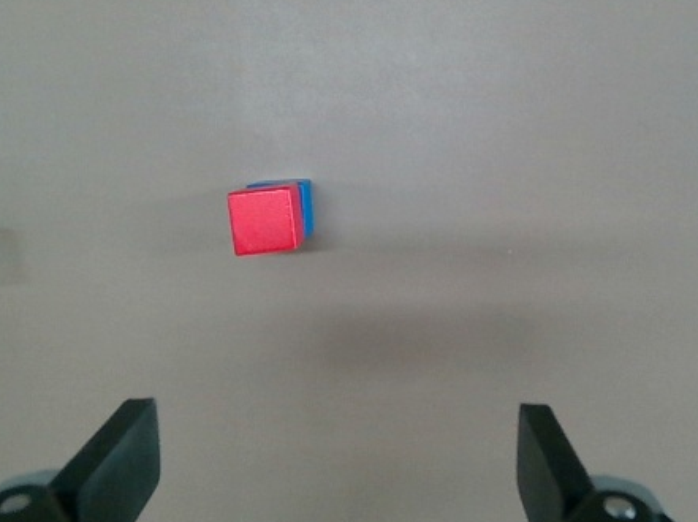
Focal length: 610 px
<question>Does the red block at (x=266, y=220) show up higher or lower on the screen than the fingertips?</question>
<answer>higher</answer>
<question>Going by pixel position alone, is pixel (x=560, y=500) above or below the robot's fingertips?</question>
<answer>below</answer>
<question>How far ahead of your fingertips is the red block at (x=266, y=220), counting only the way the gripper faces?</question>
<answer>approximately 31.0 cm</answer>
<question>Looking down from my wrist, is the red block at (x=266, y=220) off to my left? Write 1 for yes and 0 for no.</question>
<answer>1</answer>
